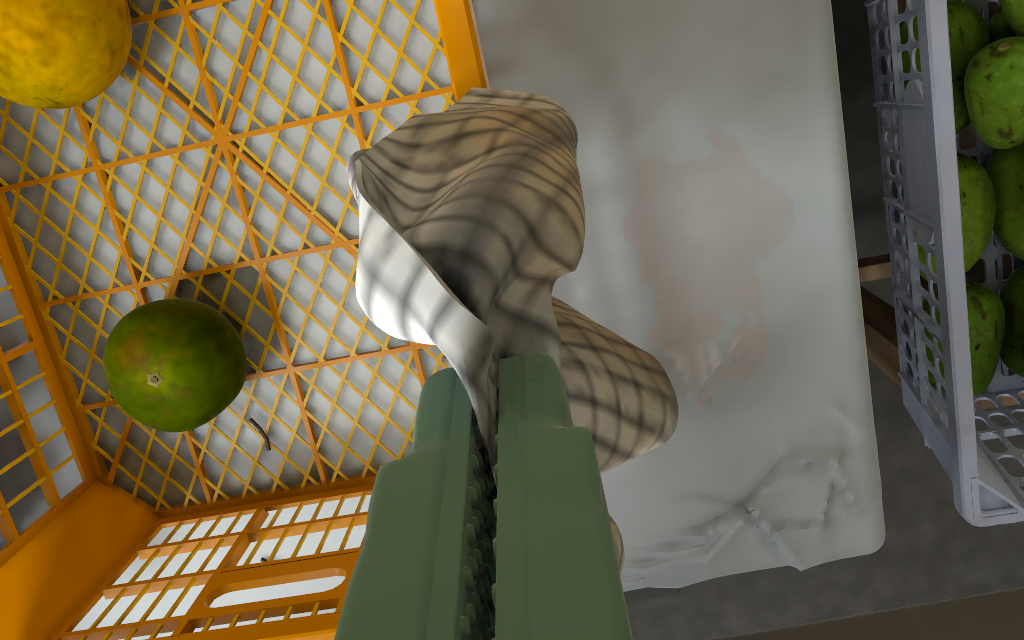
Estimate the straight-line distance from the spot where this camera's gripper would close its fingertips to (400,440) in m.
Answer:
0.296

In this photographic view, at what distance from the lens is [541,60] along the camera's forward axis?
0.379 metres

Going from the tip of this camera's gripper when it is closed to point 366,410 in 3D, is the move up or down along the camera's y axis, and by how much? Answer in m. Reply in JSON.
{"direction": "down", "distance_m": 0.033}

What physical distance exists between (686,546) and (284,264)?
263 mm

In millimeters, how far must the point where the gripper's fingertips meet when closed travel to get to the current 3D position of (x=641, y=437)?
66

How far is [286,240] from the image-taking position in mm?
411

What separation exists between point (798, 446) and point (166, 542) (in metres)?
0.340

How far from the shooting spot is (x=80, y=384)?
0.442m

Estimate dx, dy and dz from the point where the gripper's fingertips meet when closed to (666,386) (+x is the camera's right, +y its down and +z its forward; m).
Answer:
(0.045, 0.002, 0.069)

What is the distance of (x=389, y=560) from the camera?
0.099 metres

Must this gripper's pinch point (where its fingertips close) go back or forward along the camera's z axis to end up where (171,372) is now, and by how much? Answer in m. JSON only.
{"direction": "forward", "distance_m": 0.216}

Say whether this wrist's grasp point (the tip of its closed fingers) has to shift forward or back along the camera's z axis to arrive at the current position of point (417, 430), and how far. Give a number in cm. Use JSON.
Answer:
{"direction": "back", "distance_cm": 2.2}

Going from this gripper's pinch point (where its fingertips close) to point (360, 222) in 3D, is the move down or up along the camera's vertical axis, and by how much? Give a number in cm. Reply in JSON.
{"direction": "up", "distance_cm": 3.4}

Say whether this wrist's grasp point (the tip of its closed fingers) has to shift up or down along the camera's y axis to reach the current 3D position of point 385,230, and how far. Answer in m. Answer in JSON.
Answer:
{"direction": "up", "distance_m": 0.032}

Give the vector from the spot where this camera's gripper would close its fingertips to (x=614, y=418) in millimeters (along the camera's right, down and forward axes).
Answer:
(27, 7, 42)

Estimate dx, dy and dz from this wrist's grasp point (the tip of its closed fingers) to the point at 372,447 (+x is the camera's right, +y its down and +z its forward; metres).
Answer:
(-0.074, 0.054, 0.288)

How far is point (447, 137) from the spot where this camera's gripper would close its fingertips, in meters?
0.078

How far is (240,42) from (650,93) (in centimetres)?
19.7

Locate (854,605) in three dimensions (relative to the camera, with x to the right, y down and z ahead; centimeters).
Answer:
(54.5, 45.4, 127.4)

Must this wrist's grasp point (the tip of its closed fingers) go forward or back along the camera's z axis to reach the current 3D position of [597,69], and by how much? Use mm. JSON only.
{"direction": "forward", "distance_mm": 226}
